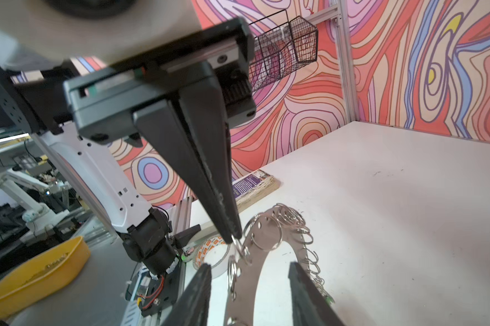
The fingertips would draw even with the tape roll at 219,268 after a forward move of 19.4 centimetres.
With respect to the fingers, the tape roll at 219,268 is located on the left.
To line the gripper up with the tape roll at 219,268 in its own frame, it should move 6.2 centimetres to the left and 25.9 centimetres down.
